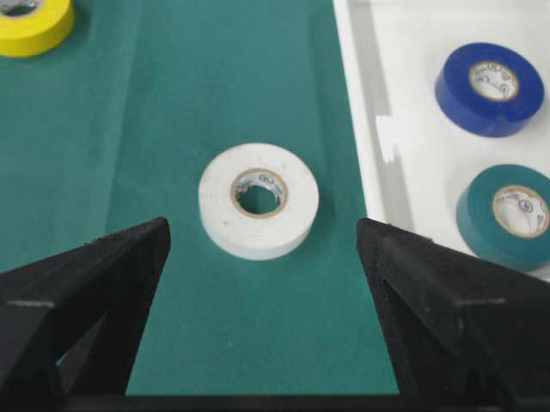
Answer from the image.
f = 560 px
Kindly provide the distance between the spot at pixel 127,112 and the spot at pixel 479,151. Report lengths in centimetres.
The vector from the spot at pixel 127,112 to the spot at pixel 479,151 has a length of 24.7 centimetres.
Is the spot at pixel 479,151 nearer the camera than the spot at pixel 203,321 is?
No
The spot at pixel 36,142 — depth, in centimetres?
The estimated depth of the spot at pixel 36,142 from the camera is 36.7 centimetres.
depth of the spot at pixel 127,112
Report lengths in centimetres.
From the lens, the spot at pixel 127,112 is about 38.3 centimetres away.
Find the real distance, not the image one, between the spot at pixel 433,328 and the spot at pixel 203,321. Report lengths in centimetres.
The real-world distance between the spot at pixel 433,328 and the spot at pixel 203,321 is approximately 23.6 centimetres.
